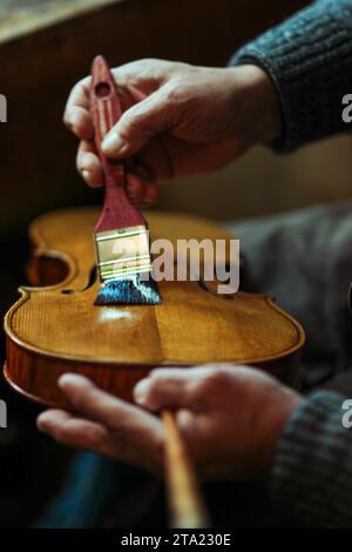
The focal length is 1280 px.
the red brush handle longest dimension (centimetres): 13.8
measured depth of the paintbrush (centimetres): 97.8
depth reading for the red brush handle (centimetres): 102.3
the paintbrush span (centimetres): 18.4
